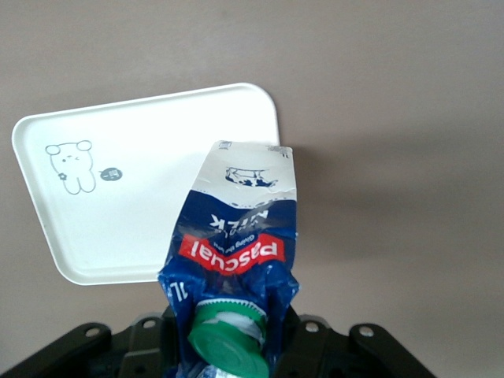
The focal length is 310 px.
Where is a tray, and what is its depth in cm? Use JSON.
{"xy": [142, 197], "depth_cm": 36.8}
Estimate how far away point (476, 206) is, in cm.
33.4
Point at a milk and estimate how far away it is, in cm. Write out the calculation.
Pixel: (237, 245)
Endpoints: (166, 259), (294, 259)
Size in pixels = 294 − 166 = 128 px
True size ≈ 5.7 cm
Distance = focal length × true size ÷ size in pixels = 310 × 5.7 ÷ 128 = 13.8 cm
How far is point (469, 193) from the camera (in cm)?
33.1
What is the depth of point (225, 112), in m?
0.325
